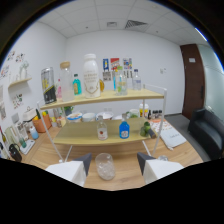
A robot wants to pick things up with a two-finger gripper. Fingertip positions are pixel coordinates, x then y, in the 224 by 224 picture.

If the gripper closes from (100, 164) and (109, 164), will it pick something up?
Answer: No

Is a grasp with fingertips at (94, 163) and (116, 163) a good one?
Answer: Yes

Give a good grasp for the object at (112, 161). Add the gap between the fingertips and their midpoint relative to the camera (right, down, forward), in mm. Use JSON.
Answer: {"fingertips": [[93, 165], [115, 161]], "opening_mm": 83, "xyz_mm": [-28, 189, 280]}

